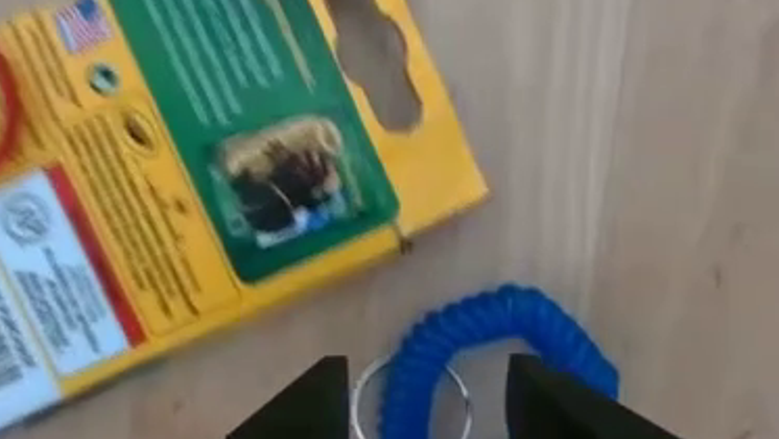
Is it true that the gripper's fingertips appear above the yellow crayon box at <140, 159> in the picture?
no
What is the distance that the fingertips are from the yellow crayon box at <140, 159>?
around 6.7 cm
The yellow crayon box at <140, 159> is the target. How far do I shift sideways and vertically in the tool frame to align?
left: 5.2 cm, then up: 3.0 cm
